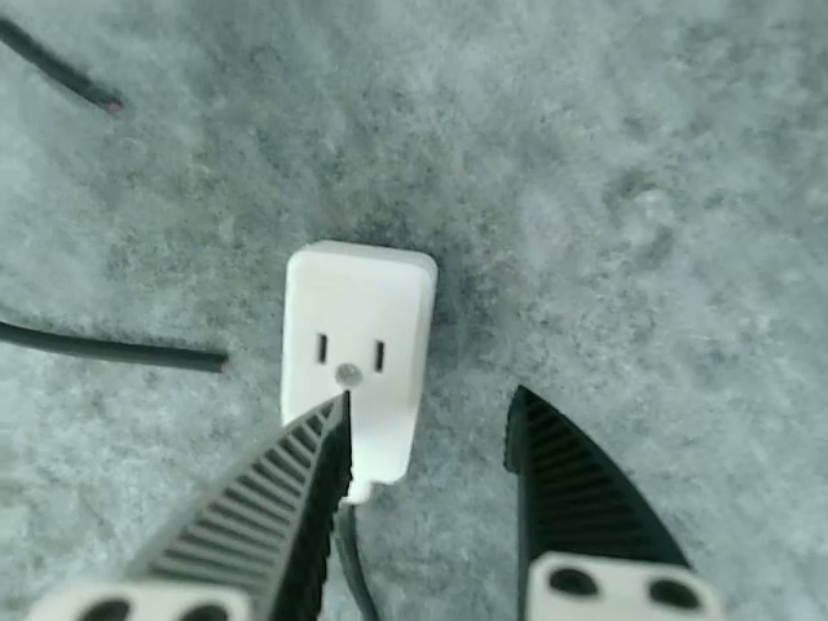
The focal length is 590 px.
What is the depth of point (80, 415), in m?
0.15
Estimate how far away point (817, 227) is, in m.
0.12
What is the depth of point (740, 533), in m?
0.13
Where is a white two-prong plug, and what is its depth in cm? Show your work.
Position in the image: (357, 300)
Edges: (282, 364), (422, 382)
Size in the image = √((422 - 282)² + (382 - 364)²) = 141 px
True size ≈ 2.9 cm
Distance from the camera = focal length × true size / size in the image = 590 × 2.9 / 141 = 12.1 cm
